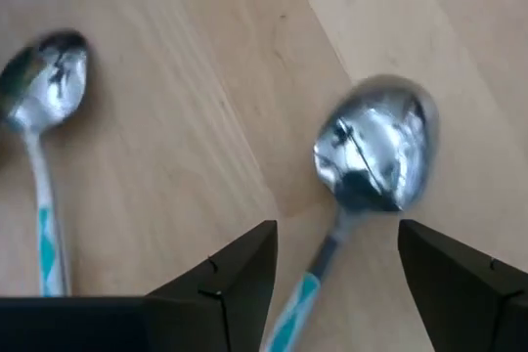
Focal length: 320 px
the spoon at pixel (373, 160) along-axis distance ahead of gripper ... 0.5 cm.
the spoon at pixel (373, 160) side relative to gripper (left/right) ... Right.
